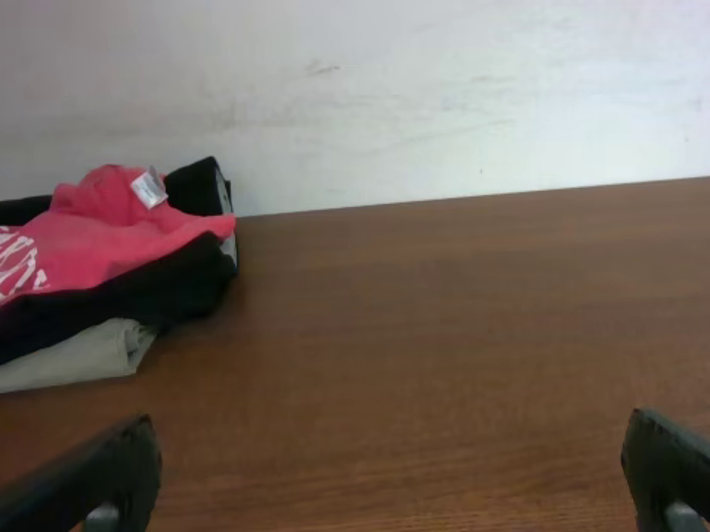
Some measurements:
Q: Checking: how far is the T-shirt located at <83, 237> from my camera right now, in mm?
A: That's 446mm.
Q: Checking: how far is the point at <201, 74> from my camera right now, in mm?
A: That's 558mm.
Q: Checking: how far is the point at <528, 240> from my camera right now, in mm?
A: That's 494mm.
